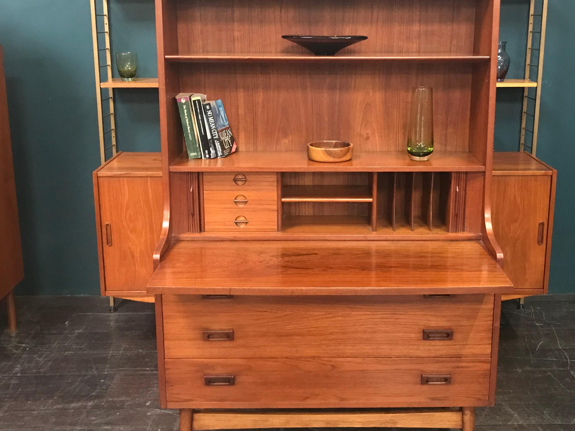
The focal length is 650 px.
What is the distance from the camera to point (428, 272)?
2095mm

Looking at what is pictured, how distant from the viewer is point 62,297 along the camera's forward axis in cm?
349

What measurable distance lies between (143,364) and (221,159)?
1040 mm

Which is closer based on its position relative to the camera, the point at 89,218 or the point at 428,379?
the point at 428,379

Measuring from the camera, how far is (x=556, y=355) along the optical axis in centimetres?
285

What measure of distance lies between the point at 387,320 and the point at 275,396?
441 millimetres

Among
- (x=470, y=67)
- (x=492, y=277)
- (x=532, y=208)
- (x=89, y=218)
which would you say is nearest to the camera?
(x=492, y=277)

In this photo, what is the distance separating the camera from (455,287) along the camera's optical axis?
1.97 m

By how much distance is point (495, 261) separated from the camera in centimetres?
216

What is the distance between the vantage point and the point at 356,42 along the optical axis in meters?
2.32

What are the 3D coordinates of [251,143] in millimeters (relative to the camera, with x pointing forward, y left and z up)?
(2561, 142, 284)

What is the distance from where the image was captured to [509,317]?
10.5ft

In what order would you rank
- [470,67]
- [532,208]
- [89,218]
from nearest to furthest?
[470,67], [532,208], [89,218]

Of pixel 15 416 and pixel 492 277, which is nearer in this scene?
pixel 492 277

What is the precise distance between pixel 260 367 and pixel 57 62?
1887mm

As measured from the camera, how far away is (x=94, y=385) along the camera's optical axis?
9.03 feet

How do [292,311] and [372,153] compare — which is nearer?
[292,311]

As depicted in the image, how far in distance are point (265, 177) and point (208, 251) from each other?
0.33m

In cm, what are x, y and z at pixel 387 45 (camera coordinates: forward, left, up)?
(242, -38, 65)

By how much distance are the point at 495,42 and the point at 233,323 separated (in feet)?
4.19

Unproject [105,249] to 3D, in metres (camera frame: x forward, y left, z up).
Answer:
(2.97, 0.81, -0.15)

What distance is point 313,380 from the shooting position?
214 centimetres

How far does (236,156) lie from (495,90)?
0.98m
